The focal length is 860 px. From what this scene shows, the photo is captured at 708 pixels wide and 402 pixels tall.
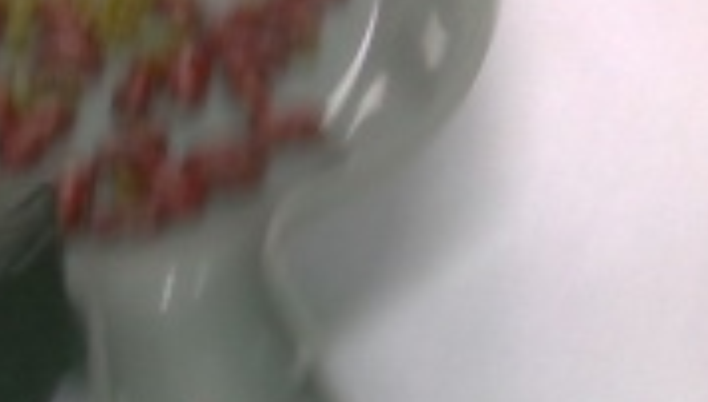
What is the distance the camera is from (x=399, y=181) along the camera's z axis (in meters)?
0.170

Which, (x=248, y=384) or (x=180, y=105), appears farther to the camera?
(x=180, y=105)

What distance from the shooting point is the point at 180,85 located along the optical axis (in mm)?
170

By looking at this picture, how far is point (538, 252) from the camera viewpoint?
166 millimetres

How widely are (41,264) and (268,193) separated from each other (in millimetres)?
74

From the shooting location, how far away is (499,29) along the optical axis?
20.0cm

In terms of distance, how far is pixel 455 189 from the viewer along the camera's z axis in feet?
0.562

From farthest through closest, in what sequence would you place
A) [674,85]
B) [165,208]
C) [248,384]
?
[674,85] > [165,208] > [248,384]

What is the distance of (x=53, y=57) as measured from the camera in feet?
0.553

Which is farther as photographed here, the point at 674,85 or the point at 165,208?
the point at 674,85

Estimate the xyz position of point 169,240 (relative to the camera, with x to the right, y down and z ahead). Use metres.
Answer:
(-0.032, 0.007, 0.146)

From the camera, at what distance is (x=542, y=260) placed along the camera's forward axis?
16.5cm

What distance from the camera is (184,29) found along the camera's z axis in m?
0.180

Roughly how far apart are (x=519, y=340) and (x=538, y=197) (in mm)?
33

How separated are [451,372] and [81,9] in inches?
4.14

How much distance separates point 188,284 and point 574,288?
7.2 centimetres

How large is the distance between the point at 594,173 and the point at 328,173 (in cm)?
5.7

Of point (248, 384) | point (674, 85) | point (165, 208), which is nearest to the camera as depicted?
point (248, 384)

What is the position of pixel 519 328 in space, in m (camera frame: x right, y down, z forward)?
(0.029, 0.023, 0.156)

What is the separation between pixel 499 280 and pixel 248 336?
0.165ft

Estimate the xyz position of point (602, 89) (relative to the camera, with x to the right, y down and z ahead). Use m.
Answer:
(0.056, -0.025, 0.195)

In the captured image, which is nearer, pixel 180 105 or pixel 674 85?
pixel 180 105

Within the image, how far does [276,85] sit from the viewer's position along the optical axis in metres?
0.176
